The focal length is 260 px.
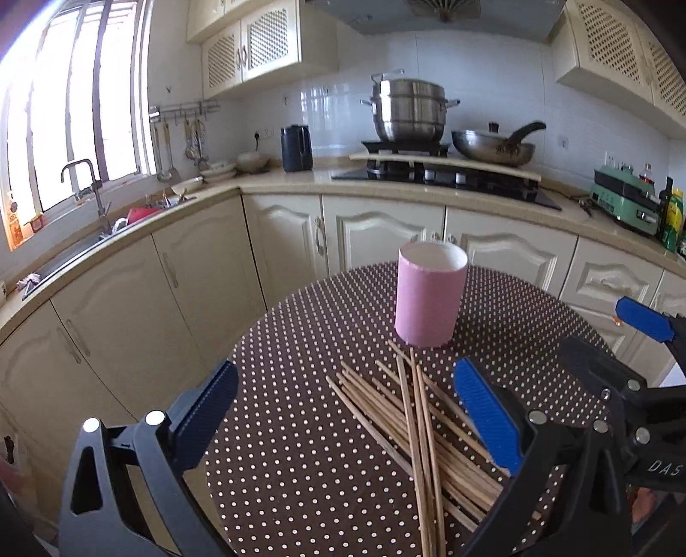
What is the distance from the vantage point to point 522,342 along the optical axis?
28.9 centimetres

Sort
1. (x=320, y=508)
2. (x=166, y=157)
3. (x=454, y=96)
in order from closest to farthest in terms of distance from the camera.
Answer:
(x=320, y=508)
(x=454, y=96)
(x=166, y=157)

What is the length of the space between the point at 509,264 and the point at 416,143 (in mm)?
479

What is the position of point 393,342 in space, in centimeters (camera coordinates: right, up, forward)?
(5.9, -6.9, 31.8)

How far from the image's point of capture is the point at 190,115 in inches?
41.86

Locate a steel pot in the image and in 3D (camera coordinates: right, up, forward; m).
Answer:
[410, 110], at (0.214, 0.583, 0.712)

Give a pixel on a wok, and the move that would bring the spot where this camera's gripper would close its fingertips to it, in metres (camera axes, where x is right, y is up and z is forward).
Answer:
[493, 148], offset (0.444, 0.449, 0.488)

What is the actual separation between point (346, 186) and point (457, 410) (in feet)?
2.257

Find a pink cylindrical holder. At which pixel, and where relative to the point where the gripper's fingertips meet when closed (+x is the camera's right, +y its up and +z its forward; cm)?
(430,295), offset (8.8, 2.5, 13.4)

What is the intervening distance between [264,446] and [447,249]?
294 millimetres

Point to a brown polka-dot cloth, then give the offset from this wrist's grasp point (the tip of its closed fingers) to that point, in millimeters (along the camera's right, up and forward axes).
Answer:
(308, 342), offset (-46, -36, 195)

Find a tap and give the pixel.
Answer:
(99, 199)

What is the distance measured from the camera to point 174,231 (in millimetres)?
746

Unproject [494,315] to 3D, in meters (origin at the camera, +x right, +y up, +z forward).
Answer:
(0.218, -0.042, 0.342)

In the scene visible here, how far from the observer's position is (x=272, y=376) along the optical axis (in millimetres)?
281

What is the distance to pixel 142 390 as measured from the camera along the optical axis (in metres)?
0.685

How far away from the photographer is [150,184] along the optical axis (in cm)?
100.5

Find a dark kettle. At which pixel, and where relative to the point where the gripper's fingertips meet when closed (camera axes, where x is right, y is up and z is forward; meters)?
(296, 148), offset (-0.213, 0.644, 0.906)

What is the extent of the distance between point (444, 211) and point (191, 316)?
94.1 cm

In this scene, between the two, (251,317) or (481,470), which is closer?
(481,470)

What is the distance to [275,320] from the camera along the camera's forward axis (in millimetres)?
363

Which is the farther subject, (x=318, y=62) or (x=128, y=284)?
(x=318, y=62)

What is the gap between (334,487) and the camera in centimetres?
17.2
